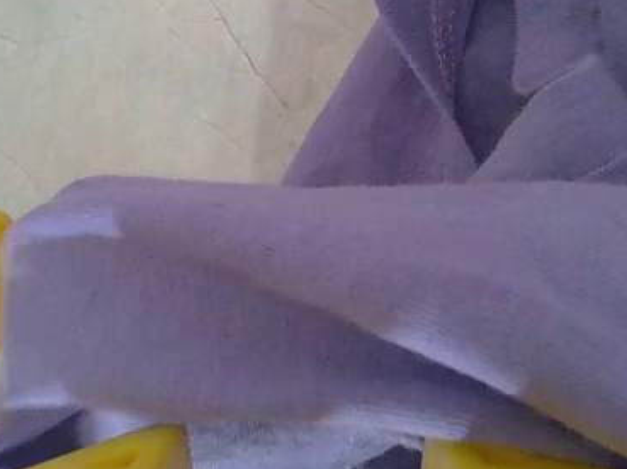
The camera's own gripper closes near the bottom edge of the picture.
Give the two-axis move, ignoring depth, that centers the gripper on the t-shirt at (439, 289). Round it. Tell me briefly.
Just 1 centimeter to the right and 3 centimeters up.

